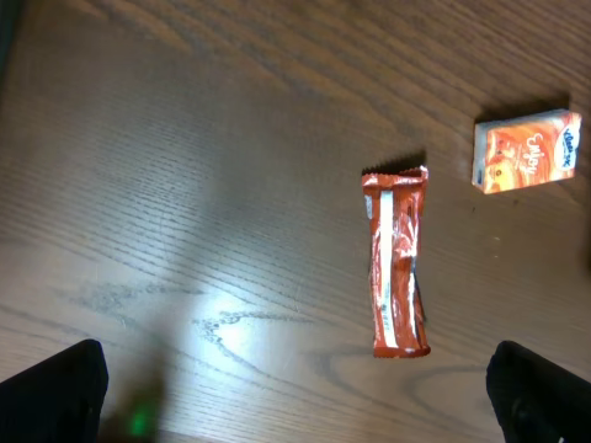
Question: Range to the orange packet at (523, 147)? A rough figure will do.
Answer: 30 cm

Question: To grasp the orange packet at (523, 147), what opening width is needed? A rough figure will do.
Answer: 5 cm

